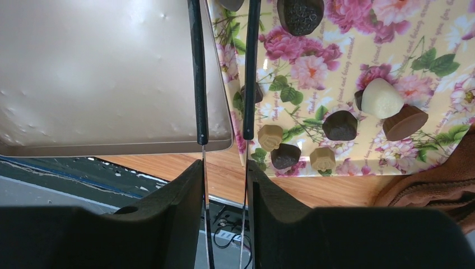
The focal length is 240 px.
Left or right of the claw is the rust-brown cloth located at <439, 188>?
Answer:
right
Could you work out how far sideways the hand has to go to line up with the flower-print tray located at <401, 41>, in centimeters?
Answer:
13.1 right
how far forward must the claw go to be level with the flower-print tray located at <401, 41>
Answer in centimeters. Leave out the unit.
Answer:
8.8
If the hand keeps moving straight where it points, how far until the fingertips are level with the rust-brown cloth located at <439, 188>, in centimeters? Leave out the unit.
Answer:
2.9
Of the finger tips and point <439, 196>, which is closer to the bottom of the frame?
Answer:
point <439, 196>
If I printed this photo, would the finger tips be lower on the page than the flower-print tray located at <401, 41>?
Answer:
yes
